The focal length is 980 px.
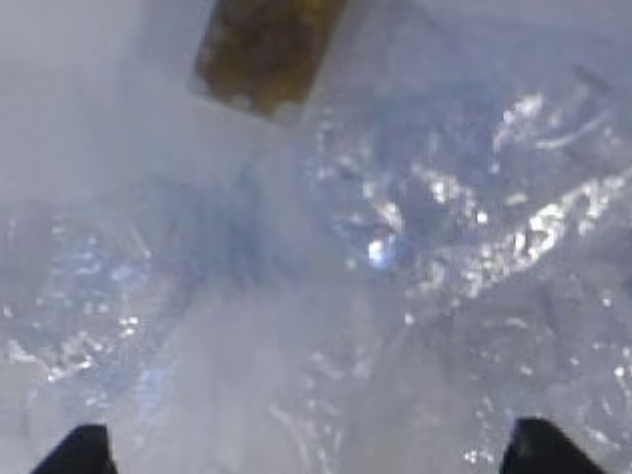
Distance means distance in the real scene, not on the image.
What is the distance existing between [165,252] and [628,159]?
2.52 inches

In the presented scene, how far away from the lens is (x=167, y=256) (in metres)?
0.137

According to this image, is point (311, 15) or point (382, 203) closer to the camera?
point (311, 15)

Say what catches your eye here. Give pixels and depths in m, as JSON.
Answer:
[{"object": "sheet", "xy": [470, 304], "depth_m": 0.141}]

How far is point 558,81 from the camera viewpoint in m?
0.127

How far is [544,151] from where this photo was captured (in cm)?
13.1

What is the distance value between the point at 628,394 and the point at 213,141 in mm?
73

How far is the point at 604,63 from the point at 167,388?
7.7 cm

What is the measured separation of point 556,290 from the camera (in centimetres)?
14.0

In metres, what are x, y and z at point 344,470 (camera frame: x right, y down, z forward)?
(0.004, 0.036, 0.153)

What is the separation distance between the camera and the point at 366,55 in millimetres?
125

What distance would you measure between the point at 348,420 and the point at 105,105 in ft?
0.195

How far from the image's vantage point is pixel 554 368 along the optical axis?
146 millimetres

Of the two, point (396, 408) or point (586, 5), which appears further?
point (396, 408)

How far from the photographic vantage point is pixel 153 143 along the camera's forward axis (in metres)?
0.130

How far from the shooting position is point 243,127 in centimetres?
12.9

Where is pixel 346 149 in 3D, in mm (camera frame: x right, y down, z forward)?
(4, -12, 130)
